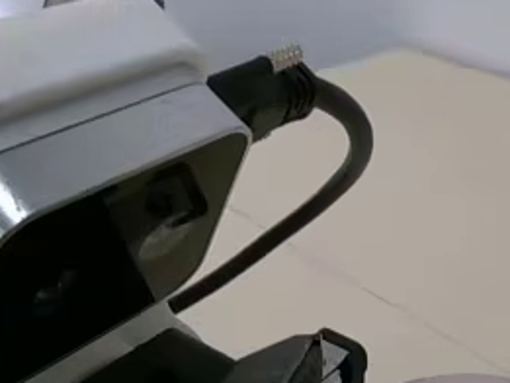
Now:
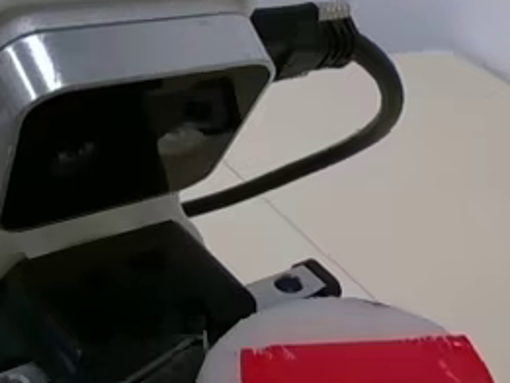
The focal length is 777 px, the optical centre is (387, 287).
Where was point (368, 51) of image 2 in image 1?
moved
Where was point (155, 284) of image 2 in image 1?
moved
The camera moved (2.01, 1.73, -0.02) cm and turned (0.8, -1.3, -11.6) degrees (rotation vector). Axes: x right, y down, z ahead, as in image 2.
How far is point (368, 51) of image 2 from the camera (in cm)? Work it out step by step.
Match in image 1: it moved, so can't triangulate
Depth by eye ≈ 15.7 cm
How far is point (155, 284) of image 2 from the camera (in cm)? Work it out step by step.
Match in image 1: it moved, so can't triangulate
Depth by eye ≈ 14.6 cm
